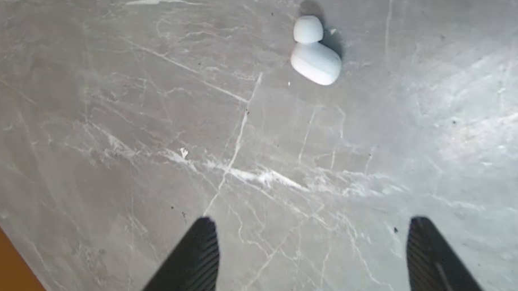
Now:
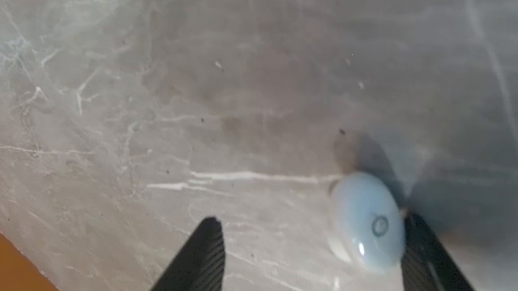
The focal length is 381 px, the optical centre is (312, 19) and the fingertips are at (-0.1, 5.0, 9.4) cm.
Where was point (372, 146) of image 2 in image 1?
out of view
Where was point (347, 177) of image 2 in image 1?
out of view
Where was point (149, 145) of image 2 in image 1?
out of view
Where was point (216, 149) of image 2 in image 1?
out of view
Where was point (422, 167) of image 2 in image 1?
out of view
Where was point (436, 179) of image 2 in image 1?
out of view
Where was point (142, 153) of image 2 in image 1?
out of view
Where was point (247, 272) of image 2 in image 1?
[189, 82]
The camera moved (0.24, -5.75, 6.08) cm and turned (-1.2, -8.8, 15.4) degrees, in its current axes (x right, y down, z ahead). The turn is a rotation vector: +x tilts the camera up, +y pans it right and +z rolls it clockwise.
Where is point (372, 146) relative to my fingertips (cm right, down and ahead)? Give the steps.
Same point in image 1: out of view, so can't triangulate
Depth ≈ 8.9 cm
Right of the camera ≈ 1.4 cm
Down from the camera ≈ 2.8 cm
From the fingertips = (right, down, depth) − fingertips = (1.4, 2.8, 8.9) − (-0.1, 5.0, 9.4) = (1.5, -2.2, -0.5) cm
Between the fingers? no
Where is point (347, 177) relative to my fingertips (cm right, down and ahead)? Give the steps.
Same point in image 1: out of view, so can't triangulate
Depth ≈ 9.5 cm
Right of the camera ≈ 0.9 cm
Down from the camera ≈ 3.7 cm
From the fingertips = (right, down, depth) − fingertips = (0.9, 3.7, 9.5) − (-0.1, 5.0, 9.4) = (1.0, -1.3, 0.1) cm
Between the fingers? maybe
